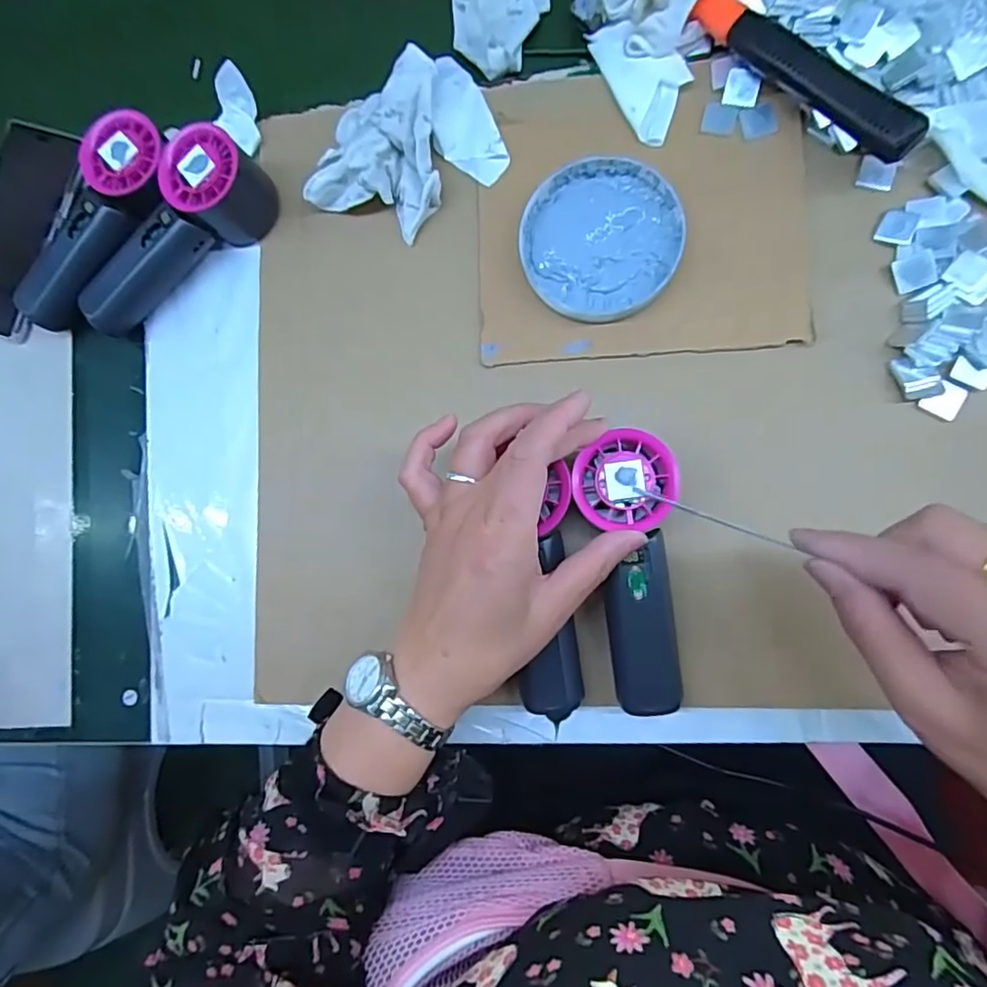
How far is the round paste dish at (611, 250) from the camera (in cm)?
37.5
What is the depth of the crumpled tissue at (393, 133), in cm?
38.6
